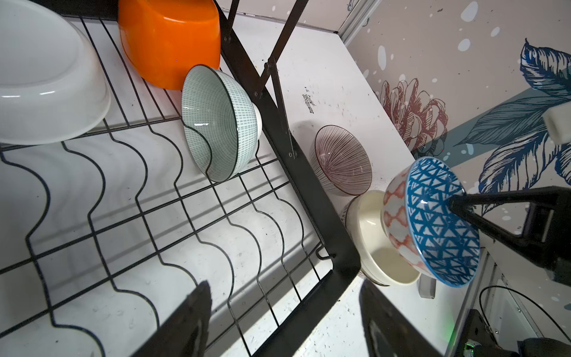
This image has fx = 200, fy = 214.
(1) Determine whether the rack at x=314, y=198 is positioned to the right of the gripper in the frame.
Solution: yes
(2) Along the approach axis only, how far from the fingertips to the rack at x=314, y=198? Reply in plain English.
Solution: Still 15.9 cm.
